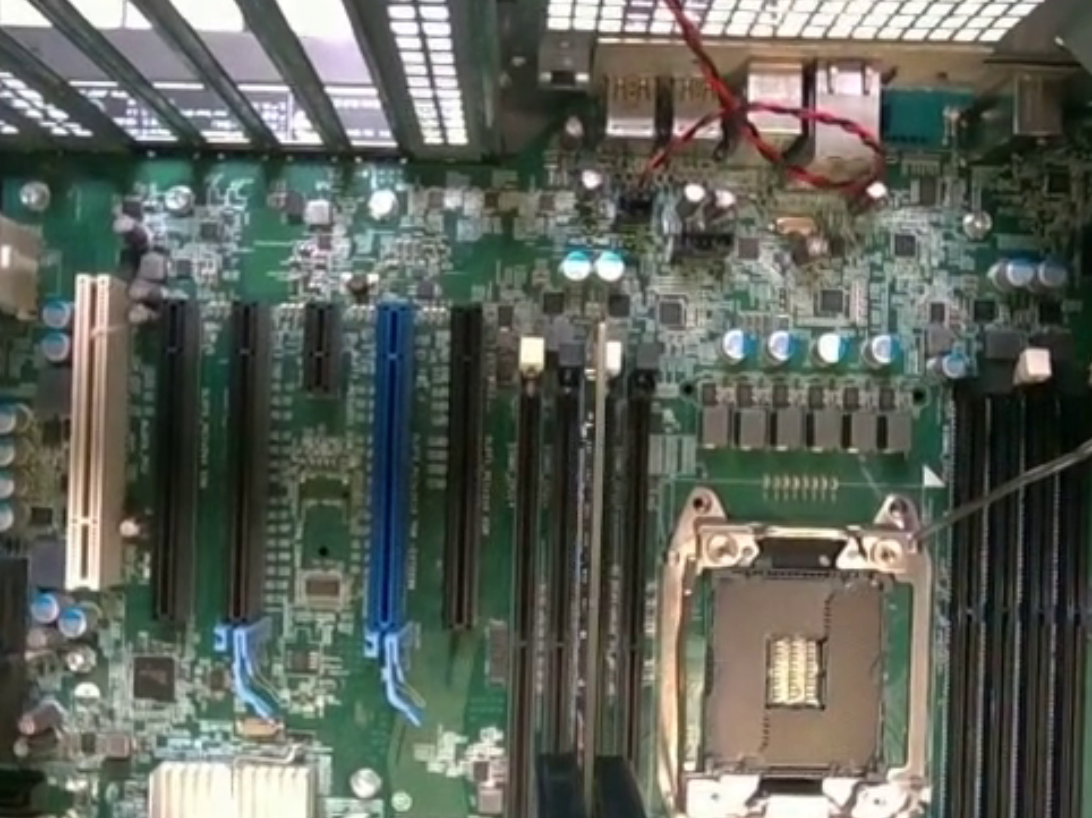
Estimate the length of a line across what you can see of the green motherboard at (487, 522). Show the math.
Actual size: about 27.6 cm
Edges: (31, 558), (995, 482)
Size in pixels = sqrt((995 - 31)^2 + (558 - 482)^2) = 967 px
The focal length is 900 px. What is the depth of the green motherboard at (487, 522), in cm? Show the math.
Distance = focal length * actual size / size in pixels = 900 * 27.6 / 967 = 25.7 cm
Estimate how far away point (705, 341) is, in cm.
25.6
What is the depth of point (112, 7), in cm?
17.5
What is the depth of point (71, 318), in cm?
24.8
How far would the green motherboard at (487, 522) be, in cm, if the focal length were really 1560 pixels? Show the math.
Distance = focal length * actual size / size in pixels = 1560 * 27.6 / 967 = 44.5 cm
